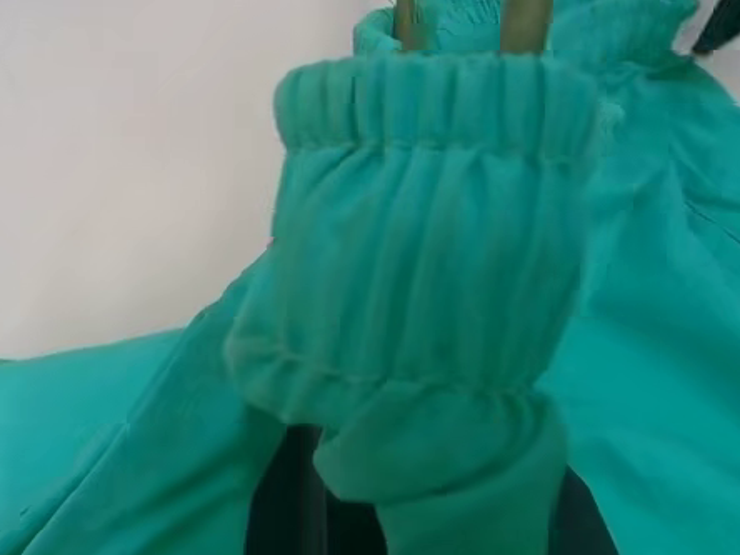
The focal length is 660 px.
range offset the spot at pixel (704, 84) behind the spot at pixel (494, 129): 15 cm
